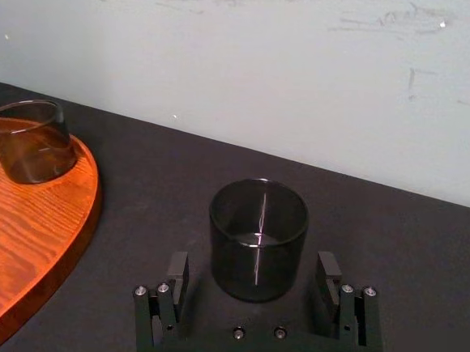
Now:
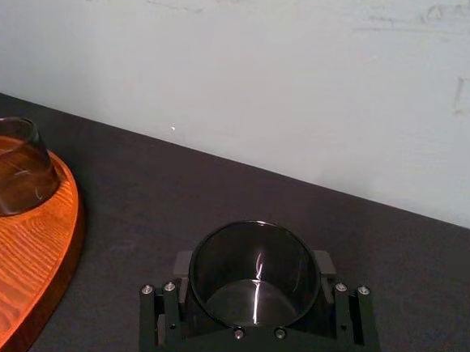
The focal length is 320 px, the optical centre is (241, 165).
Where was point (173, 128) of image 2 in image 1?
[174, 116]
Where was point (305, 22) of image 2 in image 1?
[290, 23]
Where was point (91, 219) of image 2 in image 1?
[107, 187]
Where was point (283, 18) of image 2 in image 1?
[271, 19]
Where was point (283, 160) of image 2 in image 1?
[271, 142]
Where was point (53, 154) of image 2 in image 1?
[71, 135]
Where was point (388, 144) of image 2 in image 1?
[358, 125]
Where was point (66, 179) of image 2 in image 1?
[83, 155]
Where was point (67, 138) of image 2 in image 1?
[78, 124]
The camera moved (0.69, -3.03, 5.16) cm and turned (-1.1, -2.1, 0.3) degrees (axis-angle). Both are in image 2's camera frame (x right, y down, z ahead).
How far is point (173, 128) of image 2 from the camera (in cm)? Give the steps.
In image 1: (174, 116)
Lens distortion: small
Without the rotation = (174, 116) rotated by (1.1, 2.1, -0.3) degrees = (186, 110)
Parallax in y = 110 − 128 = -18 px
Pixels from centre = 110 − 165 = -55 px
Depth = (focal length × move down − pixels from centre × move ahead) / parallax = (320 × (-3.03) − (-55) × 5.16) / (-18) = (-969.6 − (-283.8)) / (-18) = -685.8 / (-18) = 38.1 cm
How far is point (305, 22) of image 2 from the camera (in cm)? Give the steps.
In image 1: (290, 23)
Lens distortion: small
Without the rotation = (290, 23) rotated by (1.1, 2.1, -0.3) degrees = (302, 14)
Parallax in y = 14 − 22 = -8 px, too small to triangulate
Depth by eye ≈ 25.0 cm
